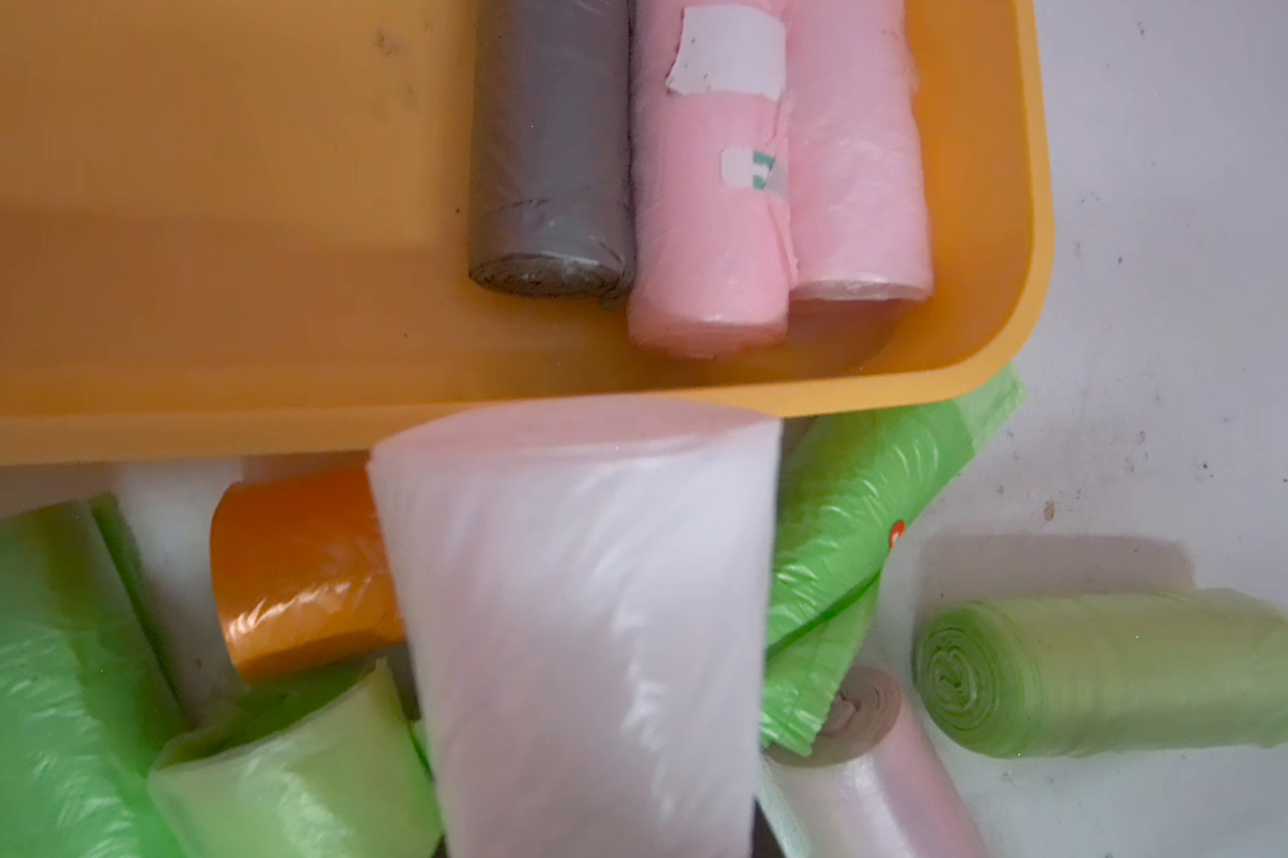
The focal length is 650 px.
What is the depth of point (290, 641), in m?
0.152
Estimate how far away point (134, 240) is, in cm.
18.0
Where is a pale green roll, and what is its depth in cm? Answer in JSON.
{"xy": [1103, 672], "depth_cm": 21.2}
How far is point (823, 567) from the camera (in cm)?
19.2
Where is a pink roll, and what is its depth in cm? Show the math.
Location: (708, 304)
Edges: (634, 101), (777, 104)
Span in pixels = sqrt((777 - 634)**2 + (104 - 101)**2) = 143 px
Real span ~ 4.1 cm
Distance from the camera = focal length * real span / span in pixels = 650 * 4.1 / 143 = 18.6 cm
